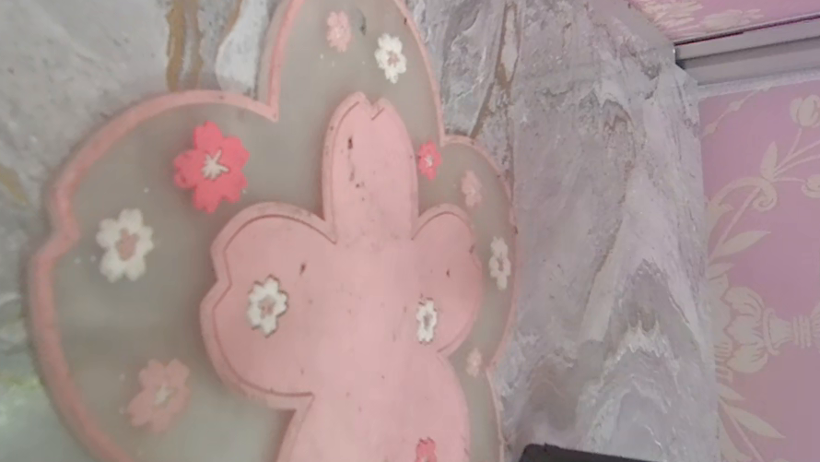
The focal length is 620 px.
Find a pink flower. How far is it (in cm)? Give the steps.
Position in the image: (211, 167)
Edge pixels: (192, 200), (234, 137)
Size in the image = sqrt((234 - 192)^2 + (200 - 137)^2) = 76 px
Actual size ≈ 1.4 cm
Distance = focal length * actual size / size in the image = 620 * 1.4 / 76 = 11.4 cm
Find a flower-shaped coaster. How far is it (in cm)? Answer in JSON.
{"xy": [273, 294], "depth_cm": 12.2}
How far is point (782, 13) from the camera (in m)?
0.442
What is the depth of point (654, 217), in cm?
35.2
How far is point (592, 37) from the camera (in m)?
0.285
